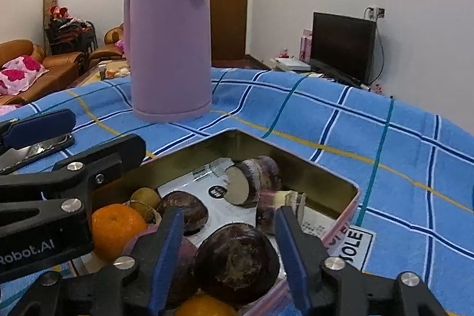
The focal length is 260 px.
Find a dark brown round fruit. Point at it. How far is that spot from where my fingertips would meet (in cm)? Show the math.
Where the fingertips would meet: pixel (229, 216), depth ≈ 12.9 cm
Dark brown round fruit: pixel (196, 216), depth ≈ 19.7 cm
Ahead = object depth − fingertip depth = 19.7 − 12.9 = 6.8 cm
Right of the fingertips ≈ -2.4 cm
Down from the fingertips ≈ 1.9 cm
Distance = √(ahead² + right² + down²) = √(6.8² + (-2.4)² + 1.9²) = 7.5 cm
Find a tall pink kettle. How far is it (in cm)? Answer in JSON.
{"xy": [165, 5], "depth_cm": 31.5}
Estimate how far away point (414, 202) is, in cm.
22.7
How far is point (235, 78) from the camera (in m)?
0.471
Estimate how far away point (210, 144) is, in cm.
26.0
